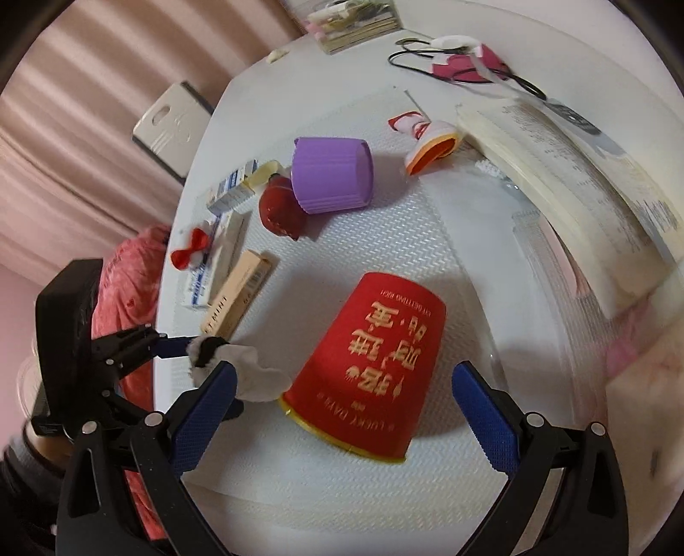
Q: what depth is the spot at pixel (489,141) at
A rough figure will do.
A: 0.16 metres
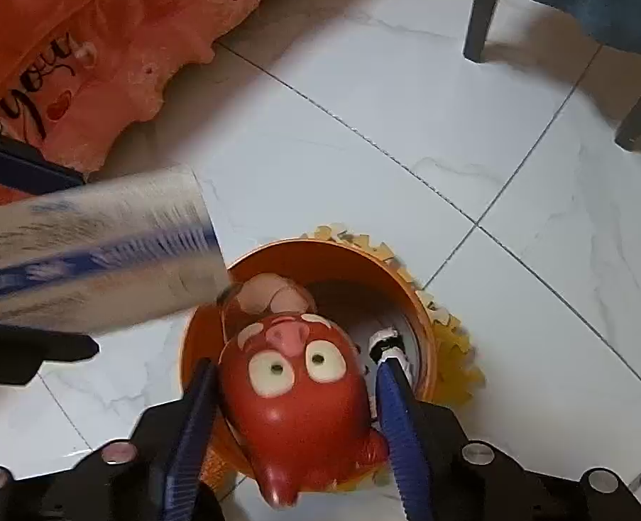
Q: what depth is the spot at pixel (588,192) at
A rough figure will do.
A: 0.69 metres
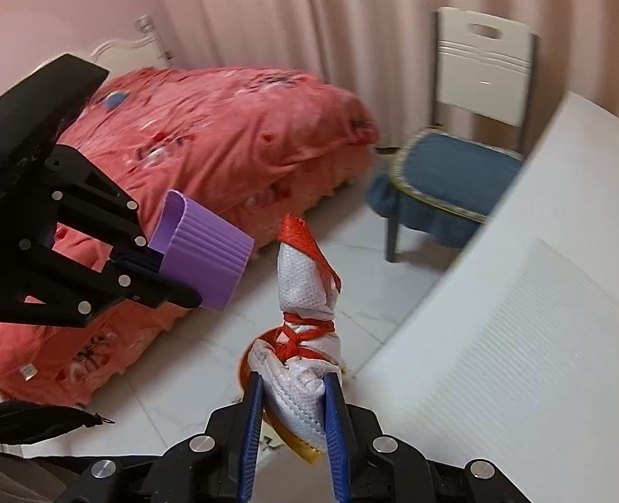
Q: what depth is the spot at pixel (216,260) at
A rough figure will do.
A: 0.19 metres
